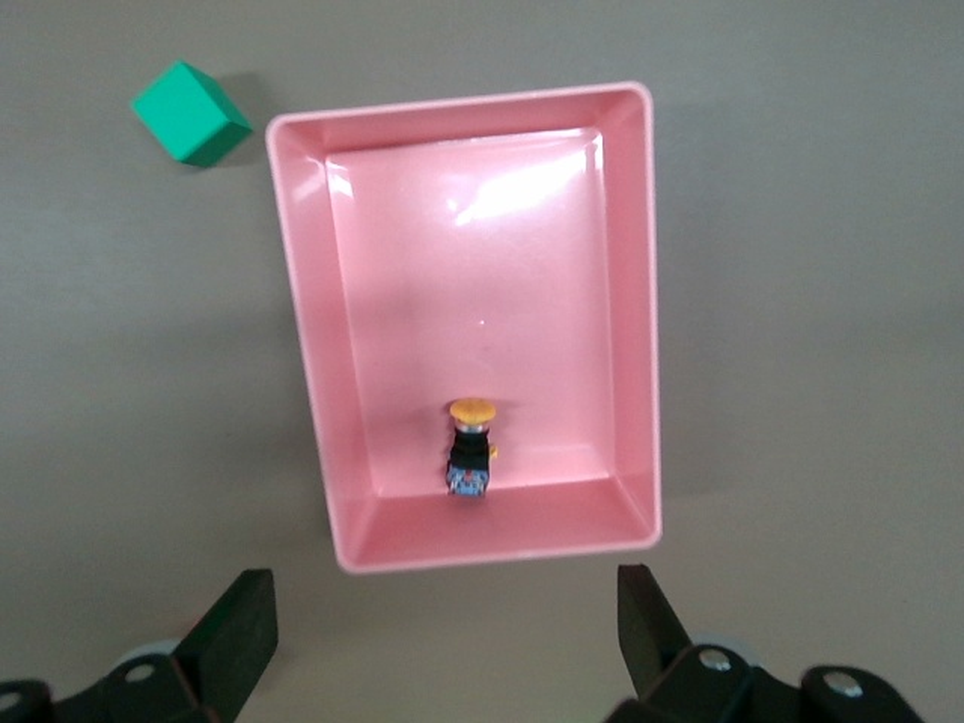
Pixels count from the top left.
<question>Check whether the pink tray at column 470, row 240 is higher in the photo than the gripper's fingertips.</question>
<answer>Yes.</answer>
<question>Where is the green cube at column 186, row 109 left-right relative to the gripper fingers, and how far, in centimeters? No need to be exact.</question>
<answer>Left by 19 cm.</answer>
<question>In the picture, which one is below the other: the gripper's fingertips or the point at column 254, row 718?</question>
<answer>The point at column 254, row 718.</answer>
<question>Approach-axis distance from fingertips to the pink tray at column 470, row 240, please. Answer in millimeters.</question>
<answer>~325 mm.</answer>
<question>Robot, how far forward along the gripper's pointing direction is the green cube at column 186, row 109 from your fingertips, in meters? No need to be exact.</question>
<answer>~0.27 m.</answer>
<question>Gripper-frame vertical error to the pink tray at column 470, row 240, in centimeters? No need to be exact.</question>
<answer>Up by 12 cm.</answer>
